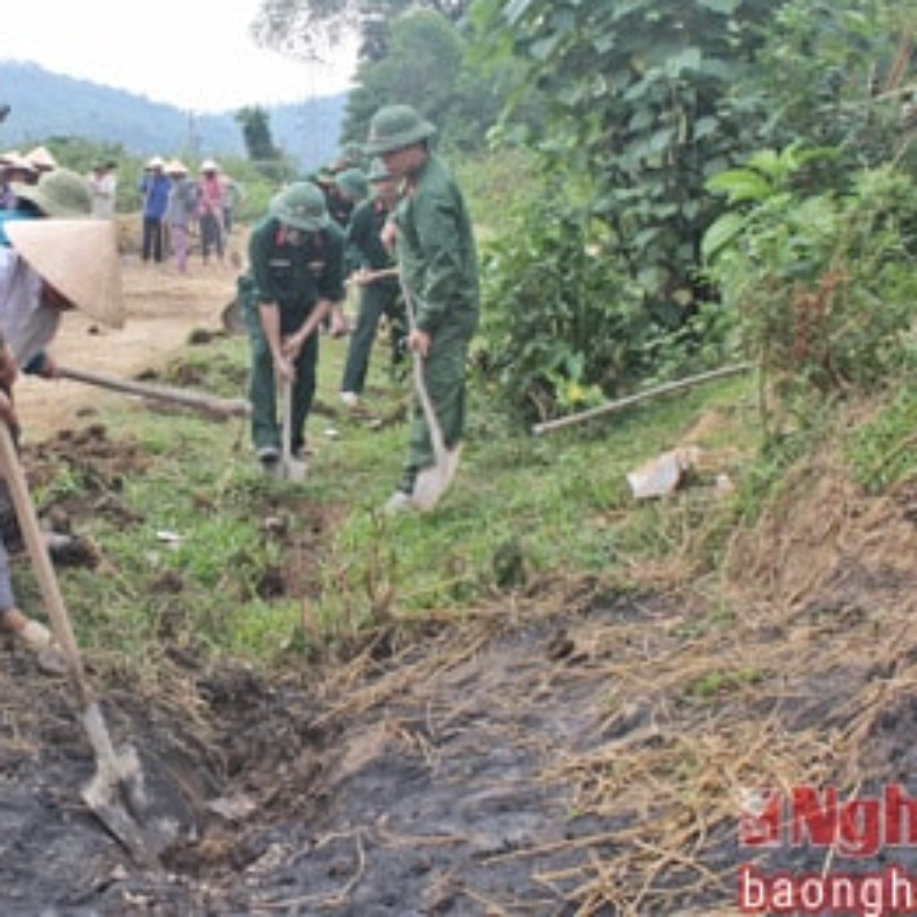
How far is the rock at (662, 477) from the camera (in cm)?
548.2
